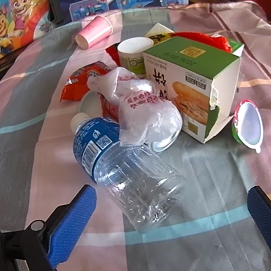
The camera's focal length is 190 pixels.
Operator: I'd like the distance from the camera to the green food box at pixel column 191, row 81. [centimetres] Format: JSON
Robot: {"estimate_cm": 16.9}
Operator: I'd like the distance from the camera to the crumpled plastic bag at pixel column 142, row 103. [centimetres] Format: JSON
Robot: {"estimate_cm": 16.1}
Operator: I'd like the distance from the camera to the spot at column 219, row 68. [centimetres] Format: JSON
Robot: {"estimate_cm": 15.6}
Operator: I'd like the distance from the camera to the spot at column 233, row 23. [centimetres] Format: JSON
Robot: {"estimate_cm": 40.5}
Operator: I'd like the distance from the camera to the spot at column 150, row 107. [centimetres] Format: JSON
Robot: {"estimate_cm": 15.4}
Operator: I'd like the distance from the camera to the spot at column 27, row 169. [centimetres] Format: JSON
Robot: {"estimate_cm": 24.7}
